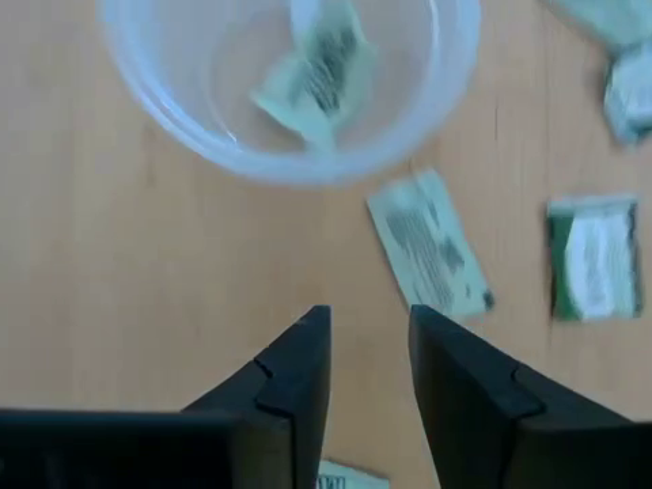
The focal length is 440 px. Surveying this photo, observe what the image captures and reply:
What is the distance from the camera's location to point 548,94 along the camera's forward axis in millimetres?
190

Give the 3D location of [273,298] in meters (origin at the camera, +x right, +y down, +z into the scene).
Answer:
(-0.020, 0.020, 0.166)

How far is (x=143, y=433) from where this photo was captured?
34 millimetres

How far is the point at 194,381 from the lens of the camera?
0.524 ft

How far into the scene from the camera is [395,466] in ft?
0.551

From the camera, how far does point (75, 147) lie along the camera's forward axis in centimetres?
16.0

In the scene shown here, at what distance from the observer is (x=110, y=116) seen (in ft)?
0.535

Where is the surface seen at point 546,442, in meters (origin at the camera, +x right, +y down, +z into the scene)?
(0.025, 0.022, 0.049)

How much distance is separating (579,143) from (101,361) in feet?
0.695

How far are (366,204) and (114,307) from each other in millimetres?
102

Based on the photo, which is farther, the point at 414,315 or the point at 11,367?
the point at 11,367

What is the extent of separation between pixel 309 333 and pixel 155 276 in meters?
0.095

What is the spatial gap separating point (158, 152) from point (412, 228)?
0.336ft

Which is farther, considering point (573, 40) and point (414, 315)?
point (573, 40)

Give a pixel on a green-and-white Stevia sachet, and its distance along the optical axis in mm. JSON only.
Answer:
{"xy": [319, 75], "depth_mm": 174}

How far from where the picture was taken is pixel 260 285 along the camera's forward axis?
166 mm

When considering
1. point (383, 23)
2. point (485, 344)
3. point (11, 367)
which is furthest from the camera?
point (383, 23)

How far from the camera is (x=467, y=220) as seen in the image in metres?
0.181
